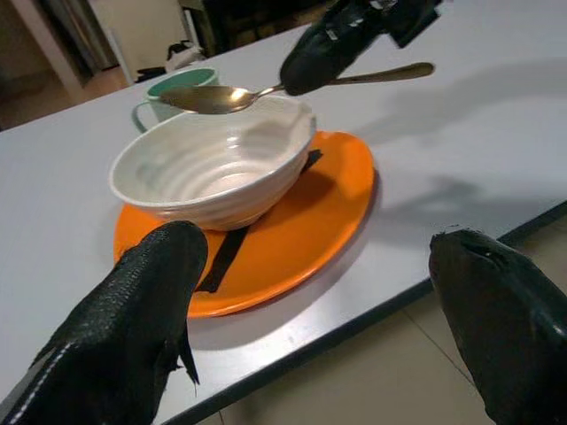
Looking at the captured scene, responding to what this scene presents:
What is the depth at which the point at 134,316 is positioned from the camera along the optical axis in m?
0.062

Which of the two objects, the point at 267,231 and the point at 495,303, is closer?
the point at 495,303

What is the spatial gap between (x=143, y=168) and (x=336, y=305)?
0.186 m

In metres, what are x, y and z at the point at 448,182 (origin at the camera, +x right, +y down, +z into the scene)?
(0.127, -0.026, 0.280)

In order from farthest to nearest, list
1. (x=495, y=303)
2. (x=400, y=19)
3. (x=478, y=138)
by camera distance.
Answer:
(x=478, y=138)
(x=400, y=19)
(x=495, y=303)

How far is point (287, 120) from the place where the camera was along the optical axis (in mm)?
296

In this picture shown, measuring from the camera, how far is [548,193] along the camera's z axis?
24.9 cm

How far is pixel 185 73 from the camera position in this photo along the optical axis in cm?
39.5

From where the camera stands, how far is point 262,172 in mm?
308

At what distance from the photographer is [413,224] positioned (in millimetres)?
254

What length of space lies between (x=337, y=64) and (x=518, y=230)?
0.521ft

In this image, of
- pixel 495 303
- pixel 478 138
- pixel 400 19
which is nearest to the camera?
pixel 495 303

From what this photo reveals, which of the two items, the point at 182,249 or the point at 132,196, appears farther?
the point at 132,196

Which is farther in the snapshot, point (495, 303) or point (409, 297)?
point (409, 297)

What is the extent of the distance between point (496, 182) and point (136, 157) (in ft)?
0.916

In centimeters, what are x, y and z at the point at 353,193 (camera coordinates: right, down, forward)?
(5.2, -1.7, 27.6)

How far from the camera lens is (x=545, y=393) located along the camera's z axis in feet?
0.201

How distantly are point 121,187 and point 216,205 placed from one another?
0.089 meters

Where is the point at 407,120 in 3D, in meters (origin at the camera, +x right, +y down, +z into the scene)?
(0.124, -0.097, 0.366)

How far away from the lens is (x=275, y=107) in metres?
0.302

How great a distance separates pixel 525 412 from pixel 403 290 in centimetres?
15.3

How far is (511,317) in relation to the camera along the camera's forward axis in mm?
68

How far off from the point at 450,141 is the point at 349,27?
178 millimetres
